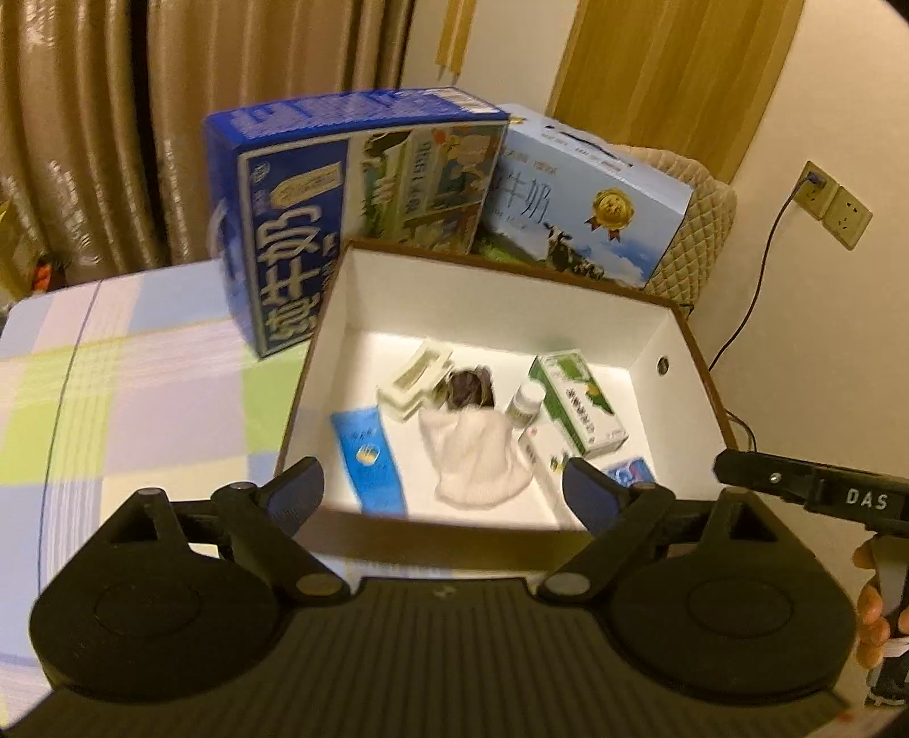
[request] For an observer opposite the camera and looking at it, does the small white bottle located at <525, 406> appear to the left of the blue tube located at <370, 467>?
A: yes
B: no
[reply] A
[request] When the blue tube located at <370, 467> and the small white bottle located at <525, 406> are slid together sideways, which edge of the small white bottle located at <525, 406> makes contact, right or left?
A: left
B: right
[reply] A
